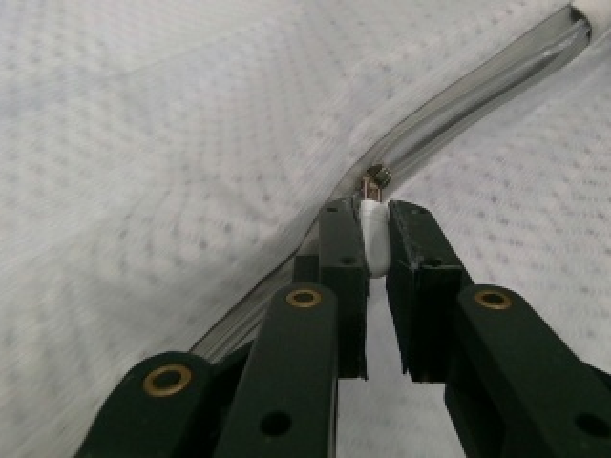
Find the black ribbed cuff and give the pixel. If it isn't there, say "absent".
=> absent
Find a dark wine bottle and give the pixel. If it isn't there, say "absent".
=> absent
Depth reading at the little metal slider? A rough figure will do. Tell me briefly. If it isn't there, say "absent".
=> 133 mm or so.
